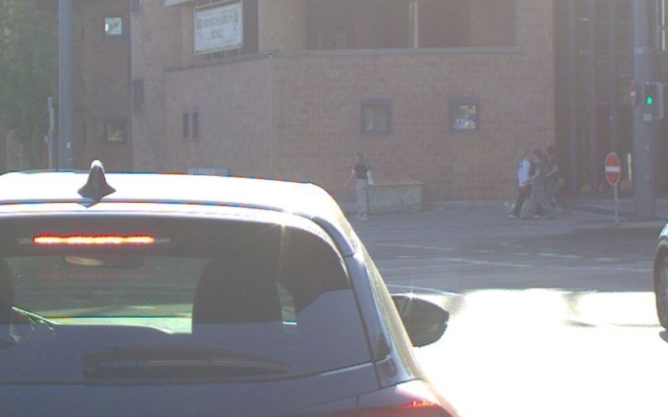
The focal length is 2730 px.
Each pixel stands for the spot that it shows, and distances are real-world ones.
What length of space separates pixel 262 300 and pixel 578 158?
63.5 m

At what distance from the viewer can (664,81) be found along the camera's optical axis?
66.8 meters

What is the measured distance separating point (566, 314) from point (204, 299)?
20.6 m

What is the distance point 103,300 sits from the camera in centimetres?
567

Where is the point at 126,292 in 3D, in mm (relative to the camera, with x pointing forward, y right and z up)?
(5671, -432, -174)

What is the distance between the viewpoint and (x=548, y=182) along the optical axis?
6783cm

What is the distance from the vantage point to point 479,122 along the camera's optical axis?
248 ft

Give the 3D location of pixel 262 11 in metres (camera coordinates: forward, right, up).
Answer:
(78.25, -2.06, 5.62)

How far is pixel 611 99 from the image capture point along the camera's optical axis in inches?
2943

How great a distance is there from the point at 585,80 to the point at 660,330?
173ft

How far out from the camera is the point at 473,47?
74.7m

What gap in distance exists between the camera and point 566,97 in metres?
74.7

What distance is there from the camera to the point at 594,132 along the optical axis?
246 feet

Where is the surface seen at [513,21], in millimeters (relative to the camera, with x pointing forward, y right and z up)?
(76759, 5044, 5232)

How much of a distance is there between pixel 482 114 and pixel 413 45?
3026 mm

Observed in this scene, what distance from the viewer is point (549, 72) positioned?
74.7 metres
